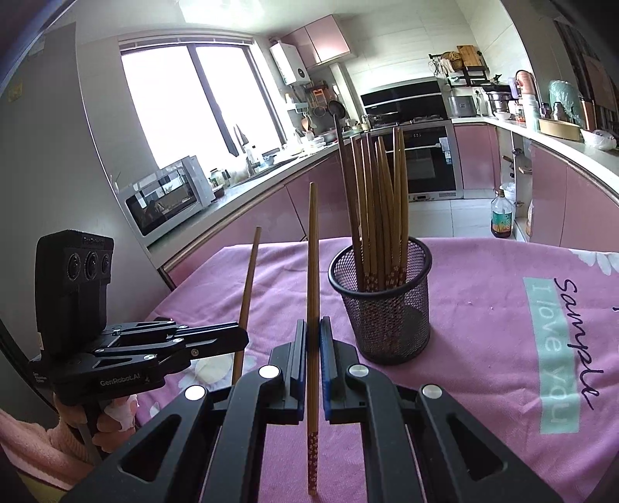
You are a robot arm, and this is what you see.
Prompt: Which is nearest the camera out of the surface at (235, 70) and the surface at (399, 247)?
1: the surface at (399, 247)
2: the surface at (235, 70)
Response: 1

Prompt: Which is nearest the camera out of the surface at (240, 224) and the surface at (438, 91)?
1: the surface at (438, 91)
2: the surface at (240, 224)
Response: 2

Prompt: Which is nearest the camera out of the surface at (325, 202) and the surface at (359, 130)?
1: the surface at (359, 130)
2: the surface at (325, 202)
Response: 2

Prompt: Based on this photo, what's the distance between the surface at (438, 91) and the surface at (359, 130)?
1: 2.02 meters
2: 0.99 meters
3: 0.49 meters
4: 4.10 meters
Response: 2

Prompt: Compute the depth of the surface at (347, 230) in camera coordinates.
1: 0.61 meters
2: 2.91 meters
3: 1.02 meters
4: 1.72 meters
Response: 4

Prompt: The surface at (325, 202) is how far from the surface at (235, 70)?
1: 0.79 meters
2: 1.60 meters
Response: 2

